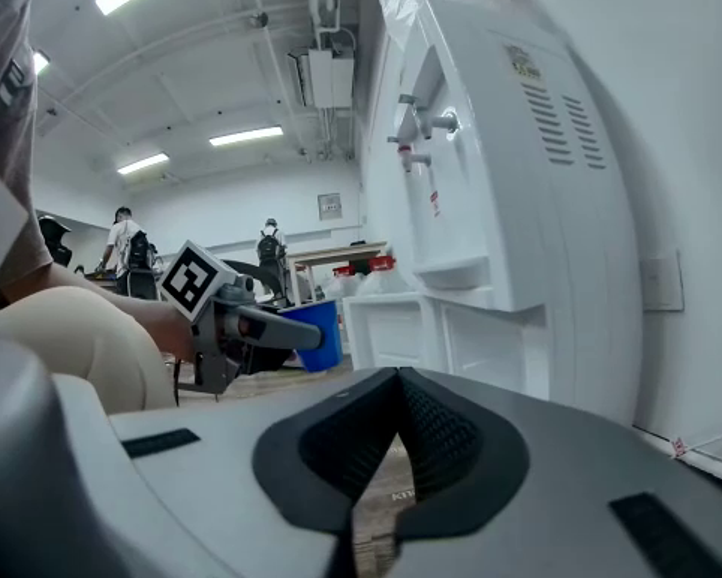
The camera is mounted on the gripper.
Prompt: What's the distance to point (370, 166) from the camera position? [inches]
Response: 109.7 inches

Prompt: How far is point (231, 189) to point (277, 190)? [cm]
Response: 110.6 centimeters

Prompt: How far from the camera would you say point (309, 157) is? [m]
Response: 4.395 meters

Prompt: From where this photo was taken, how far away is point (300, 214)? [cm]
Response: 459.9 centimeters

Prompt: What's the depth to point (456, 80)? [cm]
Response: 16.9 centimeters

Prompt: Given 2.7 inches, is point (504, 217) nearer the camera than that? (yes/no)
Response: no

